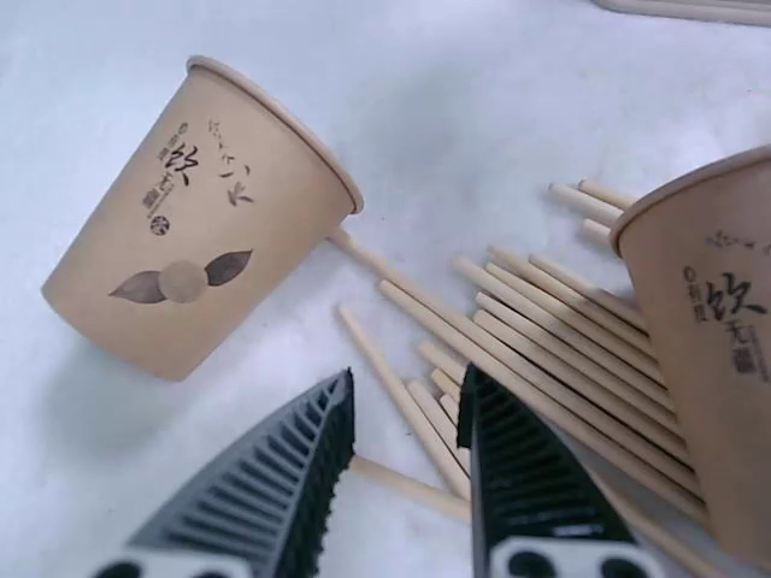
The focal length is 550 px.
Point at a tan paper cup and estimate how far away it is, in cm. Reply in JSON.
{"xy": [229, 193], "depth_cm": 14.1}
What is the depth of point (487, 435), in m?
0.108
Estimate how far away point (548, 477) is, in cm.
9.6
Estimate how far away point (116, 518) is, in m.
0.164
